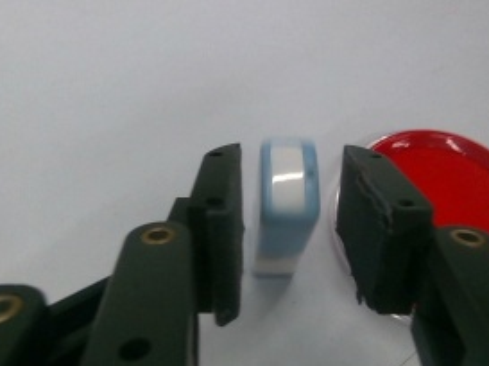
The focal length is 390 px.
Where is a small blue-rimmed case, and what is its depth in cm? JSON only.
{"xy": [289, 191], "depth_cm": 10.0}
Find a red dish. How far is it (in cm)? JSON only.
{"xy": [477, 192], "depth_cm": 15.0}
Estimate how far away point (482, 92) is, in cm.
18.8
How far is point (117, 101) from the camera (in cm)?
17.4
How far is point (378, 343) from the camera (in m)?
0.137
